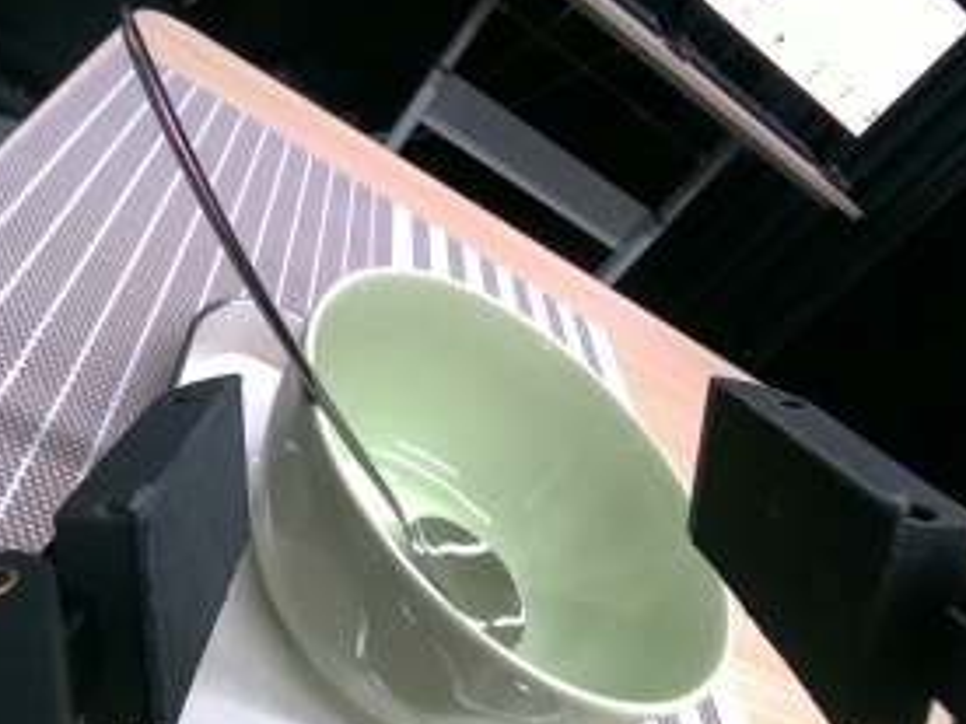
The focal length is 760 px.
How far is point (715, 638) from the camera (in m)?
0.172
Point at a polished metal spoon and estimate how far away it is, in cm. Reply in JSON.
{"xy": [449, 554], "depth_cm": 21.1}
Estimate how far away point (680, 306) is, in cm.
264.2
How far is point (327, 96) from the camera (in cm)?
230.3
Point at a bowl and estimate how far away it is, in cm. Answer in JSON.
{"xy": [512, 449], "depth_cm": 23.2}
